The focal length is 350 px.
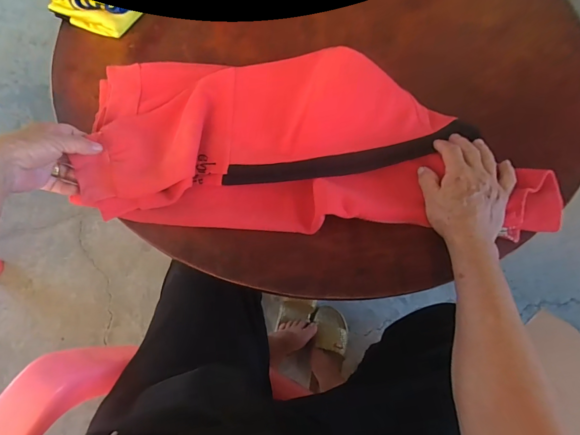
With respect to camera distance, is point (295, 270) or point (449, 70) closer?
point (295, 270)

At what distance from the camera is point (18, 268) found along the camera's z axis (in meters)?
0.943

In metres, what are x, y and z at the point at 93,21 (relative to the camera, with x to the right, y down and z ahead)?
(-0.314, -0.314, 0.537)

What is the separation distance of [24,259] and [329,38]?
99.9 cm

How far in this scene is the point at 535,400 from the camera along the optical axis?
0.967ft

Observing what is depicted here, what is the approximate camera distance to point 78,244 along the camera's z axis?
98.1 centimetres

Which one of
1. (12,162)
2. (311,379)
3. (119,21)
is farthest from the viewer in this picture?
(311,379)

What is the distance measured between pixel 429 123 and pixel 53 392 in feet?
1.771

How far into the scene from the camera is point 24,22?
1.421 m

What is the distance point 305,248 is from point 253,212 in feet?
0.259

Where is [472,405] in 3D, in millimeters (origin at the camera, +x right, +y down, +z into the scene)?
(156, 162, 317)

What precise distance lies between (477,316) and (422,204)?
0.141 m

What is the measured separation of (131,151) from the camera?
42.9cm

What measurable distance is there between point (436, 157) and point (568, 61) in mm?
318

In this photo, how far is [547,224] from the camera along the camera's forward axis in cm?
45.1

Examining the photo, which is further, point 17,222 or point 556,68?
point 17,222

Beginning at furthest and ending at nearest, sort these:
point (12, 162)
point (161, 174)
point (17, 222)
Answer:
1. point (17, 222)
2. point (161, 174)
3. point (12, 162)

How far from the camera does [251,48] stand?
0.555 meters

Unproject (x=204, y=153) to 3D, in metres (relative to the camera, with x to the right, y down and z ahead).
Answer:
(-0.113, -0.084, 0.452)

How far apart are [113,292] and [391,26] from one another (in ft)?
2.979

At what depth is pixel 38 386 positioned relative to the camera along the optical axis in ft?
1.049

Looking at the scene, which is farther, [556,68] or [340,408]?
[556,68]

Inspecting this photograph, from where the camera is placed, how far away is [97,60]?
53.1 centimetres
